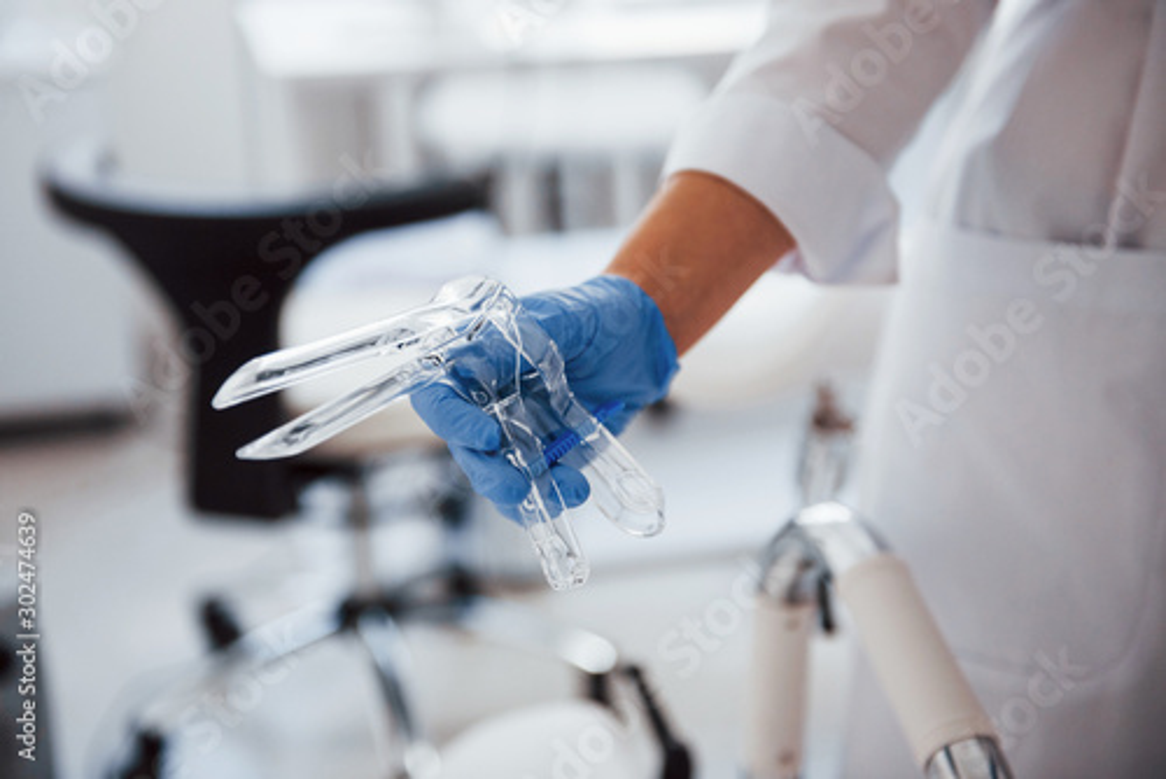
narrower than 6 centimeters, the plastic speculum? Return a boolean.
False

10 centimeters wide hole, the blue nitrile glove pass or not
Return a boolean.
True

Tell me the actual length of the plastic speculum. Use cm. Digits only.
19.7

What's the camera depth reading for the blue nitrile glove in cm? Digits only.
88.2

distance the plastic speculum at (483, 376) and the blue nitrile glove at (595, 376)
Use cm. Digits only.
11.9

